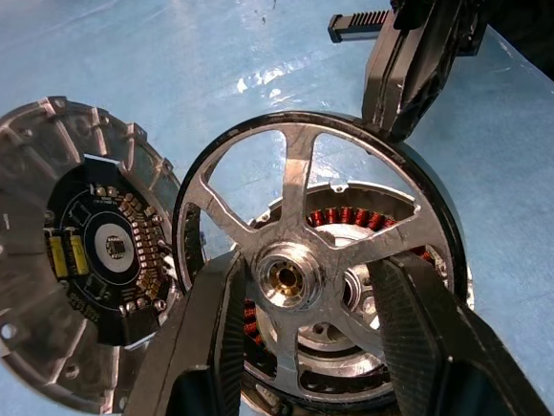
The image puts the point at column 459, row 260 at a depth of nine centimetres.
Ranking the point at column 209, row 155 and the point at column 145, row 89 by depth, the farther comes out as the point at column 145, row 89.
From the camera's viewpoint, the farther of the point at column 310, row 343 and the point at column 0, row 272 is the point at column 310, row 343.
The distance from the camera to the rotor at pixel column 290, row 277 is ten centimetres.
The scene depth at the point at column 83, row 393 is ten centimetres.
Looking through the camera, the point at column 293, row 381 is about twelve centimetres away.
